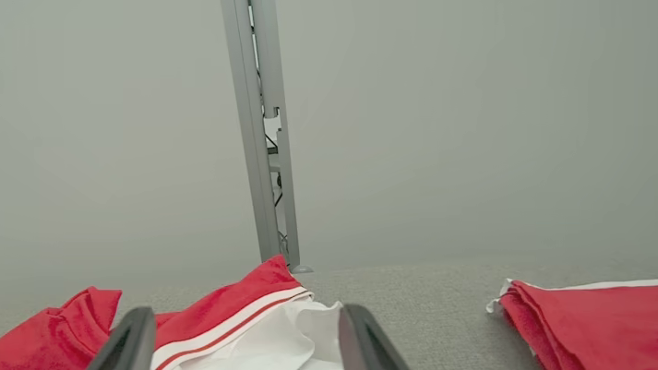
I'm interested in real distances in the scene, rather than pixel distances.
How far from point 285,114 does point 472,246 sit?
366 millimetres

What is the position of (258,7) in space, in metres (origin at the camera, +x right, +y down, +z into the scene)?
(-0.101, -0.249, 0.671)

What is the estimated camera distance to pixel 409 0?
679mm

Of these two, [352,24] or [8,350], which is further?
[352,24]

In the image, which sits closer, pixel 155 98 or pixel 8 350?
pixel 8 350

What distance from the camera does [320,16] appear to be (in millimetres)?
679

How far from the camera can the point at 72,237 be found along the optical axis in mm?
730

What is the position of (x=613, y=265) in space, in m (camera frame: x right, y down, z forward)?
(0.252, 0.074, 0.455)

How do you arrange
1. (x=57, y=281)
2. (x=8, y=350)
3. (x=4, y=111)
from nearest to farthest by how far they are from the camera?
(x=8, y=350)
(x=4, y=111)
(x=57, y=281)

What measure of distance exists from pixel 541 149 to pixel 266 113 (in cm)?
40.5

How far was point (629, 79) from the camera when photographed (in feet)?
2.361

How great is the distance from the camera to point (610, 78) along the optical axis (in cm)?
71.8

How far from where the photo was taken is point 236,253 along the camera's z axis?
76.0cm

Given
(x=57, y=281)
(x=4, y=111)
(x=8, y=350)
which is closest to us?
(x=8, y=350)

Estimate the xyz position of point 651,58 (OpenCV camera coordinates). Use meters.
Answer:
(0.424, -0.165, 0.712)

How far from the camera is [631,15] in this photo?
696 millimetres

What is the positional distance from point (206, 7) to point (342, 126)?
261mm

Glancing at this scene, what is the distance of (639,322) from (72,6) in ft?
2.416

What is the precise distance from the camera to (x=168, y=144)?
0.703 meters

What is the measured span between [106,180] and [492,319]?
1.997 ft

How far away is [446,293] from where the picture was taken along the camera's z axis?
40.6 centimetres

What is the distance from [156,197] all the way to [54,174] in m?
0.176

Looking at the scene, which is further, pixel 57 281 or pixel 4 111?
pixel 57 281
